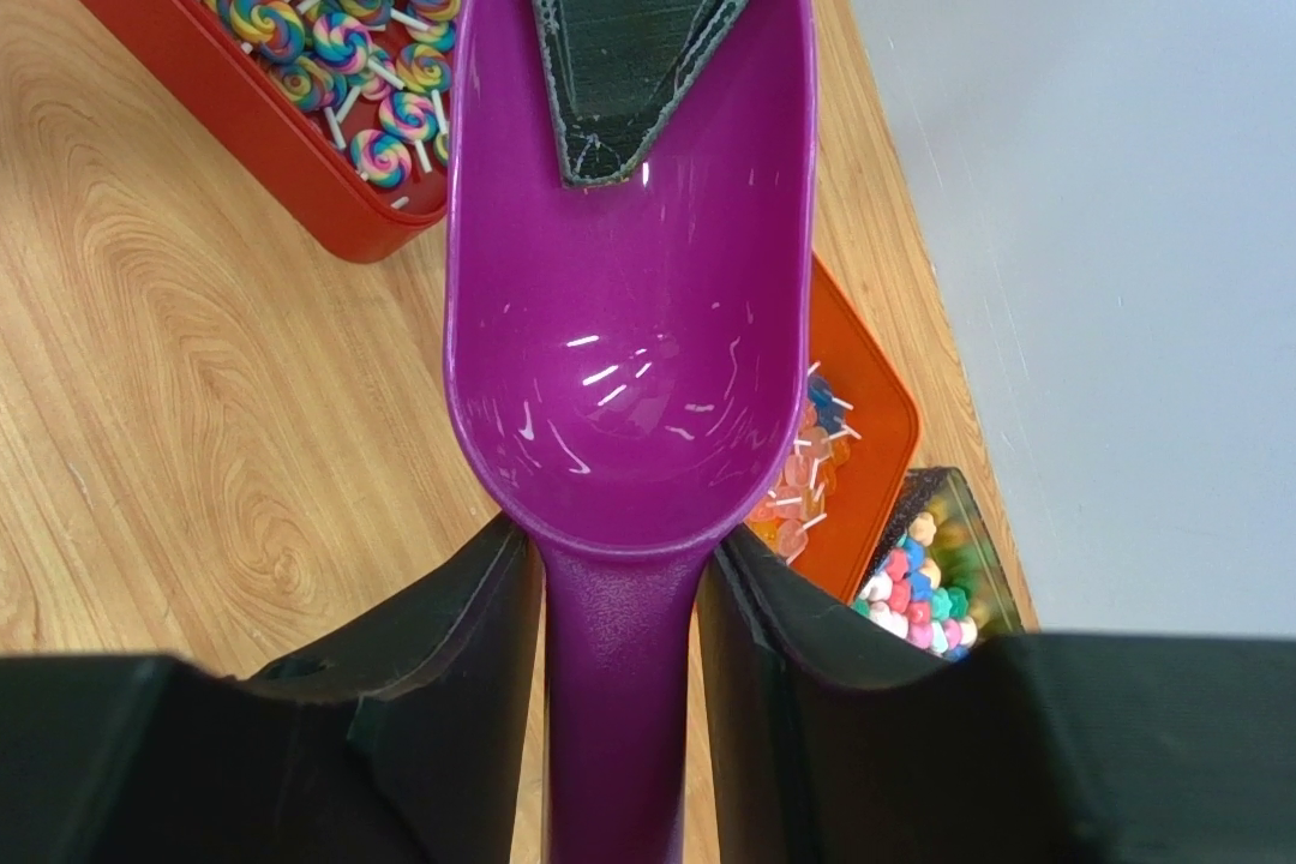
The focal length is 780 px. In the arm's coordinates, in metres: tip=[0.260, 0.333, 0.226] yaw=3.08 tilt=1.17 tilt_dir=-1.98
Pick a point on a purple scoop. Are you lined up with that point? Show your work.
Purple scoop: pixel (630, 360)
Going straight down, the gripper lands at: (295, 539)
Error right in the picture ≈ -0.013 m, after correcting for the viewing angle (in raw pixels, the point is right of the landing spot)
Error up in the picture ≈ 0.025 m
Picture right, in the arm's axes = (cos(yaw), sin(yaw)) = (cos(3.08), sin(3.08)) = (-0.998, 0.062)
Picture up, in the arm's axes = (-sin(yaw), cos(yaw)) = (-0.062, -0.998)
Move = error right × picture right + error up × picture up = -0.013 × (-0.998, 0.062) + 0.025 × (-0.062, -0.998) = (0.011, -0.026) m
Goal = tip + move = (0.260, 0.333) + (0.011, -0.026) = (0.271, 0.307) m
Length of the move = √(0.011² + (-0.026)²) = 0.028 m
Lined up (within 0.02 m)? 0.028 ≥ 0.02, so no
